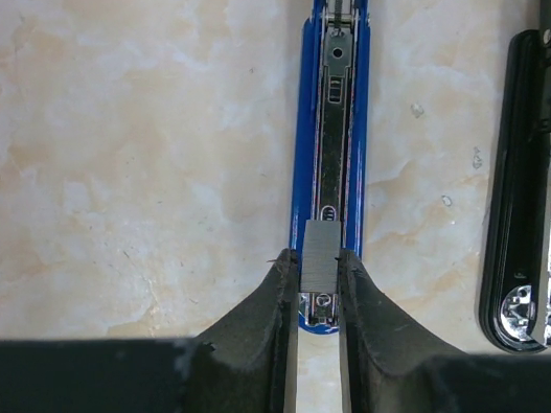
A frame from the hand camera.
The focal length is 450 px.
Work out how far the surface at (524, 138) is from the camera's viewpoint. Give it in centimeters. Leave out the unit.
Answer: 19.9
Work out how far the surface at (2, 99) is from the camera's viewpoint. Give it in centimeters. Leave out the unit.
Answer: 23.6
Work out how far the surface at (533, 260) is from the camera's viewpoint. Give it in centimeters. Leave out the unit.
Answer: 19.4
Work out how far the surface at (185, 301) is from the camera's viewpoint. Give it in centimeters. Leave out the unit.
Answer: 23.5
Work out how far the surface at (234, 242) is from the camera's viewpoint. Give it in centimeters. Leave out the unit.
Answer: 23.0
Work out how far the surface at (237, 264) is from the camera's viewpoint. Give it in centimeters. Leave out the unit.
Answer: 23.0
